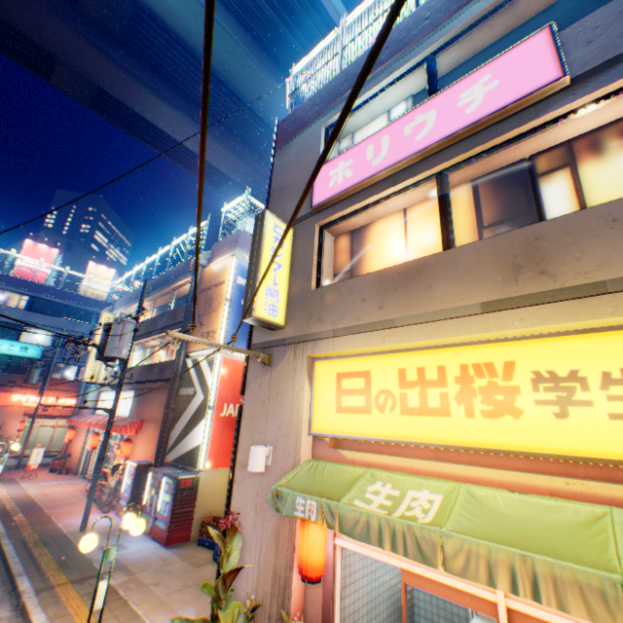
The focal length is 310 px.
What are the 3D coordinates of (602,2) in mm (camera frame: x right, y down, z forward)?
(4606, -4899, 4938)

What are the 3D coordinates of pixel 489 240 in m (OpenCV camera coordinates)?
(2.49, -0.99, 4.37)

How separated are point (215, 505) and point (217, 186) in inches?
1132

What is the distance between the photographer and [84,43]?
18.2 m

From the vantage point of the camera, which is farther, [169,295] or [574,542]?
[169,295]

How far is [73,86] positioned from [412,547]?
32.0m

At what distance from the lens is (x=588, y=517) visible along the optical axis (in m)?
2.96

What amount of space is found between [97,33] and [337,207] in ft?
74.9

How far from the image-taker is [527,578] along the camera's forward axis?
8.63 ft

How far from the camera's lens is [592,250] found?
140 inches

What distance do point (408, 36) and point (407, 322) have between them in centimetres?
647

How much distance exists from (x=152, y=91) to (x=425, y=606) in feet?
93.1

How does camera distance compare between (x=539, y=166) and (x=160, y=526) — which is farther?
(x=160, y=526)

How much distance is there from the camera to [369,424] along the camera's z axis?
4.90 meters

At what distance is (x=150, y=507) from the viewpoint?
37.9 ft

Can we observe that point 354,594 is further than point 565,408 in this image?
Yes

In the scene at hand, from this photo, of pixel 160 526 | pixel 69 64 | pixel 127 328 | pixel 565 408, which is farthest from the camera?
pixel 69 64

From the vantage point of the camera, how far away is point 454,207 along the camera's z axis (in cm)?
557

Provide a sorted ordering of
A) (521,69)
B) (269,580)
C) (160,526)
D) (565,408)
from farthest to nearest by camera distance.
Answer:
(160,526) → (269,580) → (521,69) → (565,408)

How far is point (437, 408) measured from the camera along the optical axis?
4.30 m

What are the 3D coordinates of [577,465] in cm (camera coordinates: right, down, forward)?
(301, 174, 352)

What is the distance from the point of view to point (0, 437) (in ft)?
89.3

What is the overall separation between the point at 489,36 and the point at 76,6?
24.0m
